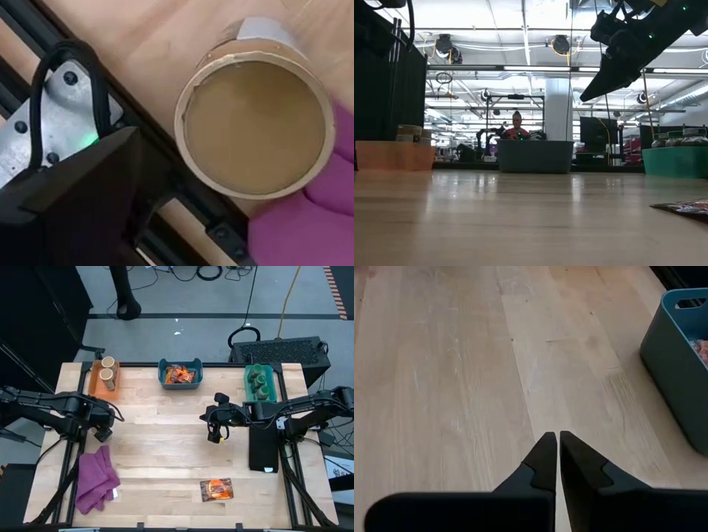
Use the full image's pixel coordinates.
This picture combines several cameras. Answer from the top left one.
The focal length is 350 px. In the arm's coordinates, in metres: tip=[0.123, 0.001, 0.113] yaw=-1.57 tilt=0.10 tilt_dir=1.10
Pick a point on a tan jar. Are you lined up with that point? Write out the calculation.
Tan jar: pixel (256, 125)
Going straight down, the gripper lands at: (246, 118)
Gap right in the image ≈ 0.004 m
Gap up in the image ≈ -0.002 m
Image right, in the arm's axes = (cos(yaw), sin(yaw)) = (cos(-1.57), sin(-1.57)) = (0.001, -1.000)
Image up, in the arm's axes = (-sin(yaw), cos(yaw)) = (1.000, 0.001)
Move = gap right × image right + gap up × image up = 0.004 × (0.001, -1.000) + (-0.002) × (1.000, 0.001) = (-0.002, -0.004) m
Goal = tip + move = (0.123, 0.001) + (-0.002, -0.004) = (0.121, -0.003) m
Length of the move = √((-0.002)² + (-0.004)²) = 0.004 m
Lined up (within 0.02 m)? 0.004 < 0.02, so yes
